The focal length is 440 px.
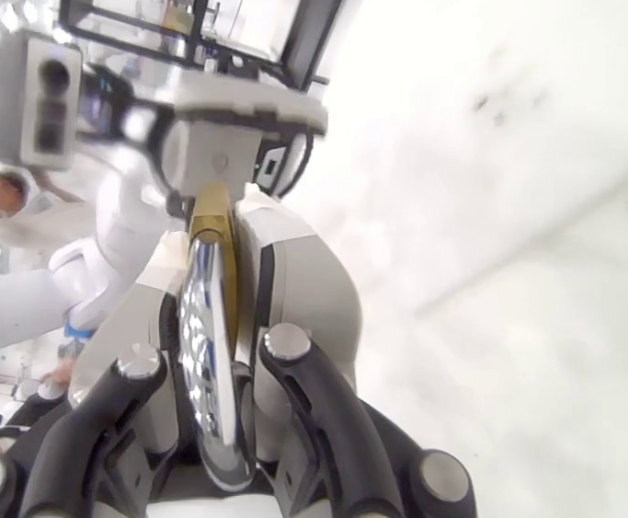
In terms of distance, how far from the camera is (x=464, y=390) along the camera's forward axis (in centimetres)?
28.4

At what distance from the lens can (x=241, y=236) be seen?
113 millimetres

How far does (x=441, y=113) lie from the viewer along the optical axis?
1.163ft

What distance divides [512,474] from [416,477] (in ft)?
0.666

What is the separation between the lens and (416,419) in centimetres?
31.6

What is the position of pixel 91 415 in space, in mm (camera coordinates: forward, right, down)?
(71, -38, 27)

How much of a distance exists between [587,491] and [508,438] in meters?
0.045

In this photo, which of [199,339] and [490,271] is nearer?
[199,339]

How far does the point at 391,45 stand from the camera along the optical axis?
445 millimetres

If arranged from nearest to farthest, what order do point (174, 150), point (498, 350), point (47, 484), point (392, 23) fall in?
point (47, 484), point (174, 150), point (498, 350), point (392, 23)

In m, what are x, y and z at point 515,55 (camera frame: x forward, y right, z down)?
(0.297, 0.125, -0.127)

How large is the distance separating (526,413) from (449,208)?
0.140m

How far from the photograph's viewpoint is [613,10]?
9.53 inches

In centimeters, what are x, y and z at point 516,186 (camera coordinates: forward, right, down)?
(28.0, 11.6, -4.2)

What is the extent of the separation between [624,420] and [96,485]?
21.7cm

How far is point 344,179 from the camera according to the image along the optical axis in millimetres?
482

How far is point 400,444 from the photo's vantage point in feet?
0.278

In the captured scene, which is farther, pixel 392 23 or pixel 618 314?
pixel 392 23

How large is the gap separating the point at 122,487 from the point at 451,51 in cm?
37.4

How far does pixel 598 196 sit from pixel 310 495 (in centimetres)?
22.0

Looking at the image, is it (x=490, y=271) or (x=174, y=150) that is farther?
(x=490, y=271)

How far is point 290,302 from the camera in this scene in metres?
0.101

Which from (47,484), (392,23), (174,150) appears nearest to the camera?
(47,484)
